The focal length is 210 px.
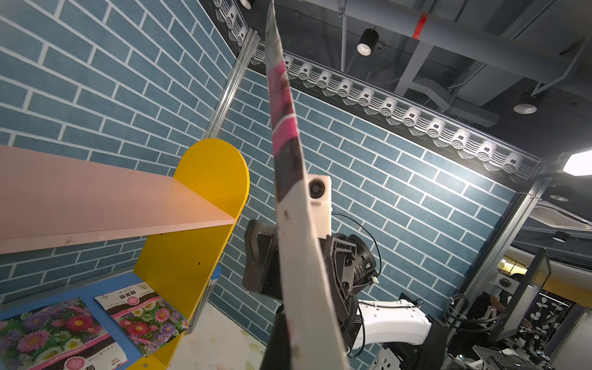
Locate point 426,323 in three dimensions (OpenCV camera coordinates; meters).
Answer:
(0.262, 0.222, 0.394)

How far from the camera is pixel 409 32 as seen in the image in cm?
178.3

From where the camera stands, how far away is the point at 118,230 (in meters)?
0.230

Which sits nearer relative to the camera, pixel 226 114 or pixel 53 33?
pixel 53 33

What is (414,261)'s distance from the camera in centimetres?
69.5

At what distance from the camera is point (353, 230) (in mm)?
733

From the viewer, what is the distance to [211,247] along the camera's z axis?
491 mm

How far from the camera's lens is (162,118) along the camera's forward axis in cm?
64.0

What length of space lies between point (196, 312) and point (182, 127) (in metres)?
0.567

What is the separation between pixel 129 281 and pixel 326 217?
543 millimetres

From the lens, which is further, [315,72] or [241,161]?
[315,72]

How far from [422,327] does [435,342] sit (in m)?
0.042

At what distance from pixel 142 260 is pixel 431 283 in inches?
34.31

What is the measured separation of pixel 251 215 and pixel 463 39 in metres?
2.172

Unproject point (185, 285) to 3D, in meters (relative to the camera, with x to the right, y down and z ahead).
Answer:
(-0.252, 0.198, 0.506)

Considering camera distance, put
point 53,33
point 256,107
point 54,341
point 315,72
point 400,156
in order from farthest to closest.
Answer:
1. point 256,107
2. point 315,72
3. point 400,156
4. point 53,33
5. point 54,341

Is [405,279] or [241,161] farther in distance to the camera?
[405,279]

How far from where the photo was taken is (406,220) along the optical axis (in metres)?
0.697

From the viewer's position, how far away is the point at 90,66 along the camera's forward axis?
0.437 m

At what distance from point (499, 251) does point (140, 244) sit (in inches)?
47.25

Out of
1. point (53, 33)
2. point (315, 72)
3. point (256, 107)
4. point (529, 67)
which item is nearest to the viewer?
point (53, 33)

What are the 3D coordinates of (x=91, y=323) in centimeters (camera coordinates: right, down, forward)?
(-37.3, 21.9, 38.9)

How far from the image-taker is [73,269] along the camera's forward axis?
0.599 metres
